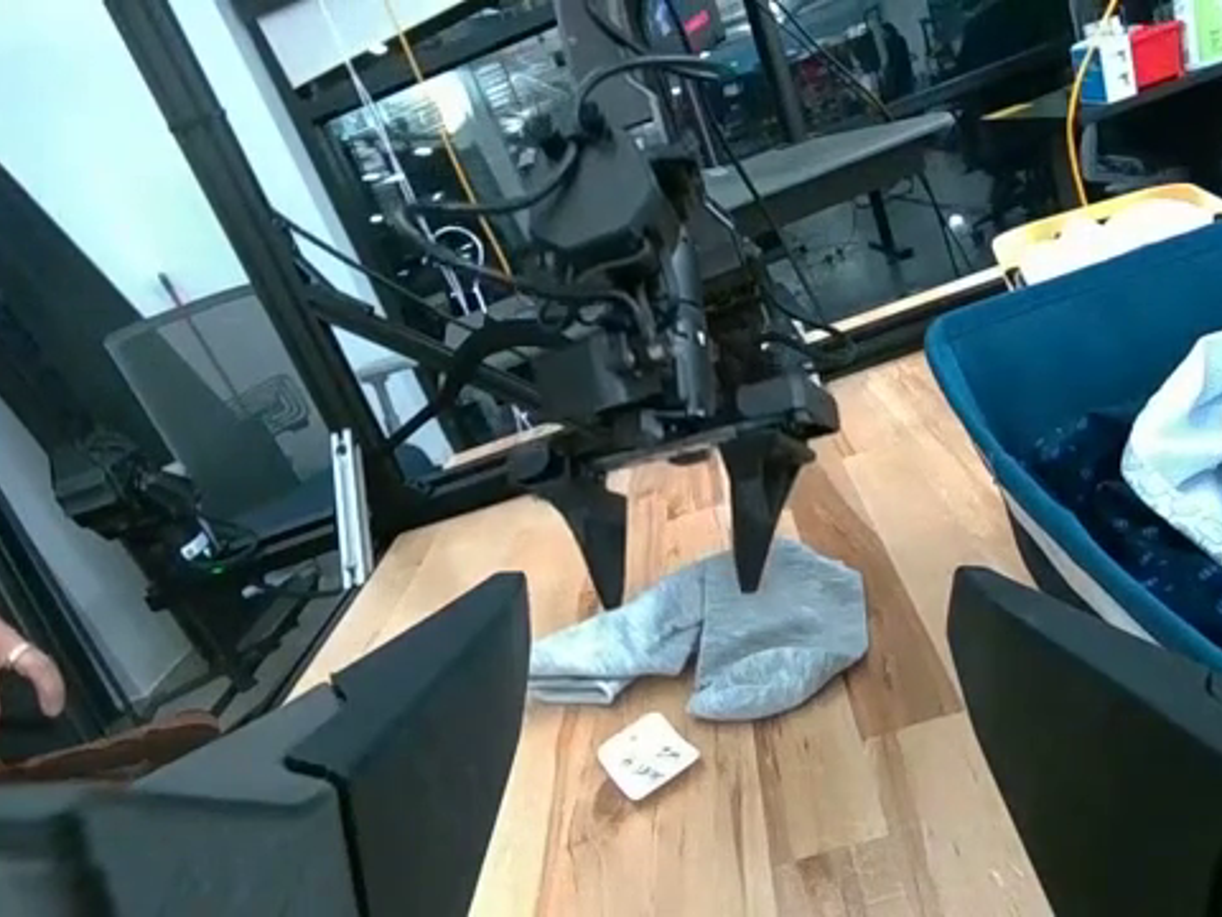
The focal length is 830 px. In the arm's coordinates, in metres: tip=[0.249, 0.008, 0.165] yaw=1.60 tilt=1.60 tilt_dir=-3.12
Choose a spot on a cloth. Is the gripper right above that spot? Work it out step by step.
Cloth: pixel (780, 638)
Spot straight below the gripper: below the image
Gap right in the image ≈ -0.021 m
Gap up in the image ≈ 0.249 m
Image right, in the arm's axes = (cos(yaw), sin(yaw)) = (cos(1.60), sin(1.60)) = (-0.029, 1.000)
Image up, in the arm's axes = (-sin(yaw), cos(yaw)) = (-1.000, -0.029)
Move = gap right × image right + gap up × image up = -0.021 × (-0.029, 1.000) + 0.249 × (-1.000, -0.029) = (-0.248, -0.028) m
Target = tip + move = (0.249, 0.008) + (-0.248, -0.028) = (0.001, -0.020) m
Length of the move = √((-0.248)² + (-0.028)²) = 0.250 m
Lined up (within 0.02 m)? 0.250 ≥ 0.02, so no
